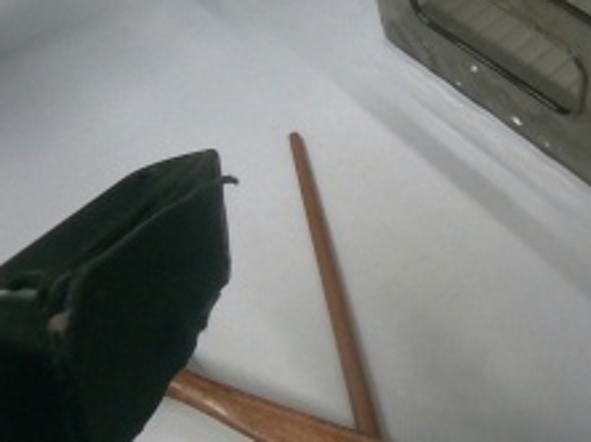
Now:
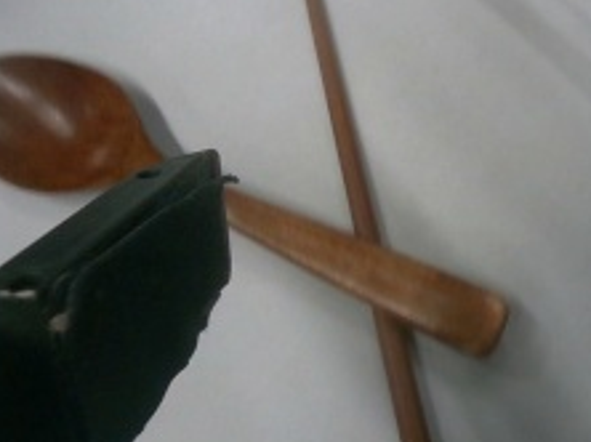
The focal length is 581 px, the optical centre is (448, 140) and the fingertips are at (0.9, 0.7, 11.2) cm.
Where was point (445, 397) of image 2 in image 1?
out of view
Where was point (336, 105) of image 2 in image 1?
[333, 297]
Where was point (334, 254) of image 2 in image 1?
out of view
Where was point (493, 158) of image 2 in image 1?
[481, 340]
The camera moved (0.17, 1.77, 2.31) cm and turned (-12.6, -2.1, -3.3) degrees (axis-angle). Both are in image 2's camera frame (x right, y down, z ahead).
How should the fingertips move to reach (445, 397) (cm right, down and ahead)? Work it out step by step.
In image 1: out of view, so can't triangulate
Depth ≈ 14.6 cm
Right of the camera = (x - centre x) × depth / focal length = (445 - 448) × 14.6 / 581 = -0.1 cm
Down from the camera = (y - centre y) × depth / focal length = (397 - 140) × 14.6 / 581 = 6.5 cm
From the fingertips = (right, down, depth) - fingertips = (-0.1, 6.5, 14.6) - (0.9, 0.7, 11.2) = (-1.0, 5.8, 3.4) cm
Would closing now pinch that exact spot? no
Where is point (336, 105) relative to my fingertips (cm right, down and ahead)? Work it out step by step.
In image 1: (333, 297)
Lens distortion: small
Without the rotation = (333, 297) rotated by (12.6, 2.1, 3.3) degrees = (354, 159)
Shift in y = 159 - 105 = 54 px
Pixels from centre = 159 - 140 = 19 px
Depth = (focal length × move down - pixels from centre × move ahead) / shift = (581 × 1.77 - 19 × 2.31) / 54 = (1028.37 - 43.89) / 54 = 984.48 / 54 = 18.2 cm
Right of the camera = (x - centre x) × depth / focal length = (336 - 448) × 18.2 / 581 = -3.5 cm
Down from the camera = (y - centre y) × depth / focal length = (105 - 140) × 18.2 / 581 = -1.1 cm
From the fingertips = (right, down, depth) - fingertips = (-3.5, -1.1, 18.2) - (0.9, 0.7, 11.2) = (-4.4, -1.8, 7.0) cm
Would closing now pinch that exact spot? no
